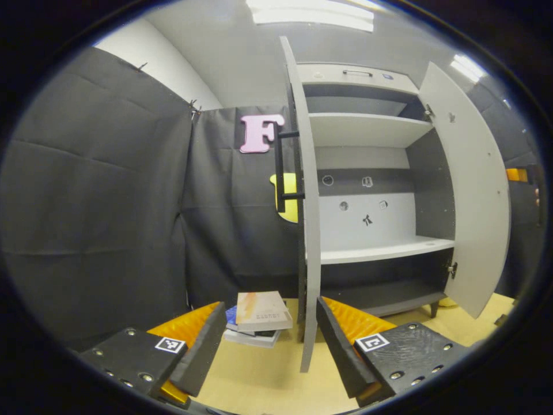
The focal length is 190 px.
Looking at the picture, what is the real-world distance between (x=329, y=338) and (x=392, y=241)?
74.5 cm

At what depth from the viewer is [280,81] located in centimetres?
209.6

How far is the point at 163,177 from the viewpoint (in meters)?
0.82

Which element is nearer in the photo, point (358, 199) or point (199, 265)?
point (358, 199)

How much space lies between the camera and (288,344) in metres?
0.43

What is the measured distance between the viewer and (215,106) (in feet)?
7.45

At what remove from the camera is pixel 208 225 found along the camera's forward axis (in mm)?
944

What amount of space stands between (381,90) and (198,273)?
4.279ft

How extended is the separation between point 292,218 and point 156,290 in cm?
78.2

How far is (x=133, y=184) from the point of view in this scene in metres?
0.63

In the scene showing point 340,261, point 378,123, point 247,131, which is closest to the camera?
point 340,261

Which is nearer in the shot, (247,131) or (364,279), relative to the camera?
(364,279)

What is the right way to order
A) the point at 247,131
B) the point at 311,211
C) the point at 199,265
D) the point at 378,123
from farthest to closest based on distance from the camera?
the point at 247,131
the point at 199,265
the point at 378,123
the point at 311,211

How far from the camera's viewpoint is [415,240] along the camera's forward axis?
23.14 inches

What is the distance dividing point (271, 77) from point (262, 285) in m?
2.79

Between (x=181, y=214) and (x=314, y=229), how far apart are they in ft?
3.04

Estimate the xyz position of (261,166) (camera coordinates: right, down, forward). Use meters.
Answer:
(-0.081, -0.263, 1.006)

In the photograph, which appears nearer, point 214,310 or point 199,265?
point 214,310

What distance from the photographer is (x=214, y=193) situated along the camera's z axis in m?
0.97

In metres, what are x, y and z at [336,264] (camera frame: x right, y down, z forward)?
(0.234, 0.246, 0.653)

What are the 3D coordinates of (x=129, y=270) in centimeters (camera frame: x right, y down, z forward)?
(-60.0, 29.6, 53.9)

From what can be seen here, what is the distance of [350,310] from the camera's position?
111mm

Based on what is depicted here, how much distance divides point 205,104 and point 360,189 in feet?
7.55
